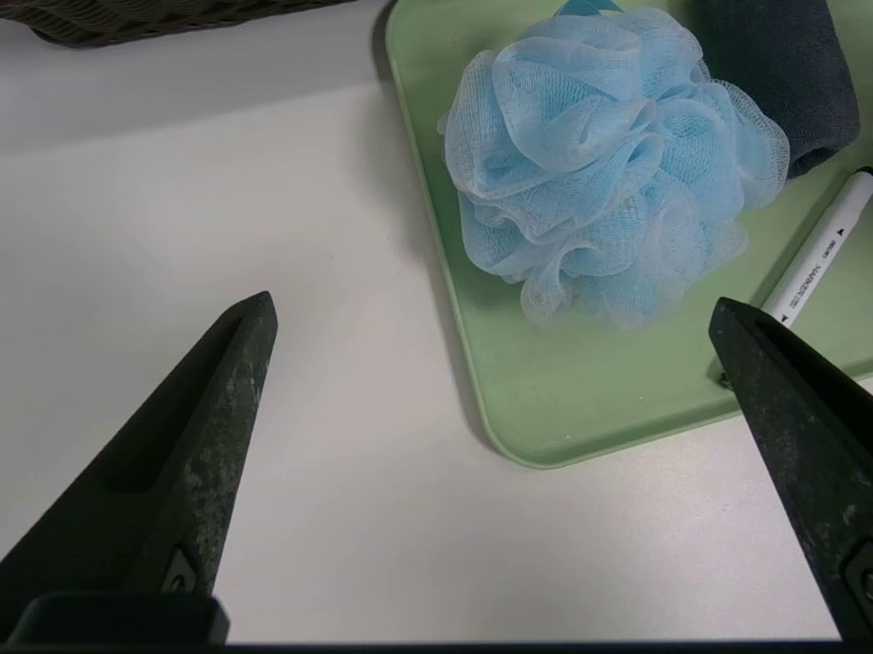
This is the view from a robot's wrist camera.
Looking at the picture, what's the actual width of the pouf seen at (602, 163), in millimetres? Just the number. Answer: 134
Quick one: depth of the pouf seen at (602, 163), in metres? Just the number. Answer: 0.21
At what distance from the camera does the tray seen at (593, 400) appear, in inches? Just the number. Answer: 12
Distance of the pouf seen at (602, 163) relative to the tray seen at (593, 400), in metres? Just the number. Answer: 0.14
